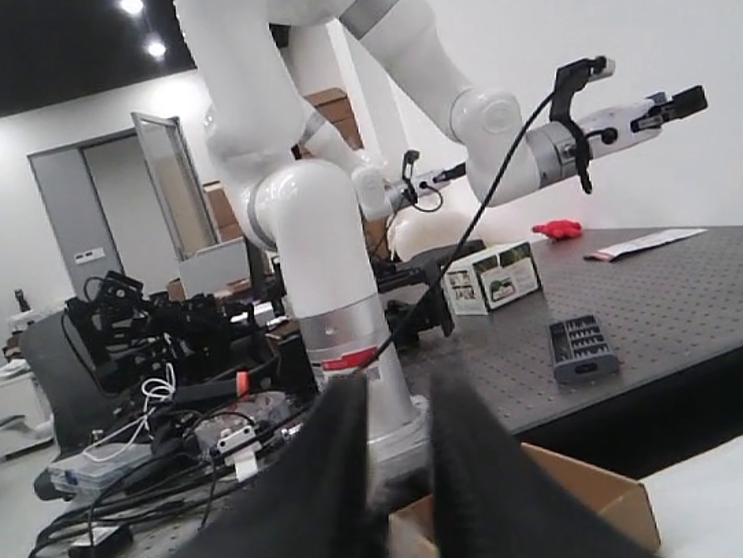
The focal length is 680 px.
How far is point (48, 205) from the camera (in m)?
4.652
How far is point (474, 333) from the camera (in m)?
1.005
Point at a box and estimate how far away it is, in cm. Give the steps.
Position in the image: (488, 279)
Opposite edges: (480, 252), (500, 306)
Apparent span = √((500 − 480)² + (306 − 252)²) = 58 px
True span ≈ 9.1 cm
Distance = focal length × true span ÷ apparent span = 680 × 9.1 ÷ 58 = 106.7 cm
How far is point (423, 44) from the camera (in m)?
0.750
